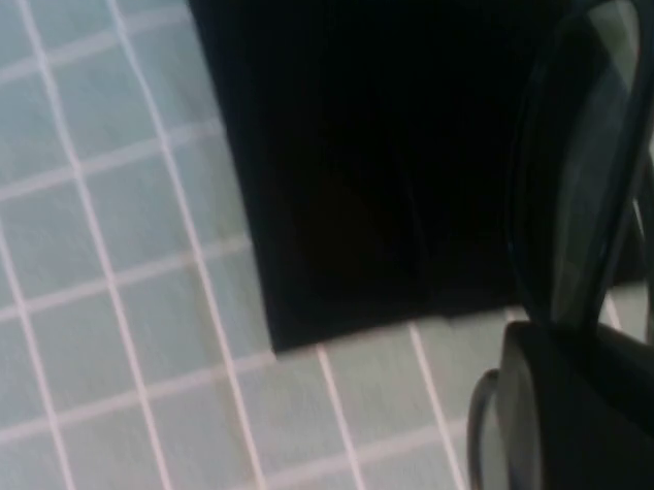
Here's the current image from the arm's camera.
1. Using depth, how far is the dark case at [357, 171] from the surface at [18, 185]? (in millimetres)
156 mm.
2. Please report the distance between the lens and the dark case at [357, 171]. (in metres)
0.259 m.
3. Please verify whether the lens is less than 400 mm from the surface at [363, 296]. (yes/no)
Yes.
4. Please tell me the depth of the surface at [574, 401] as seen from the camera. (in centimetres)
8.0 cm.
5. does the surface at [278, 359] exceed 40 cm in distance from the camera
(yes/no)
No.
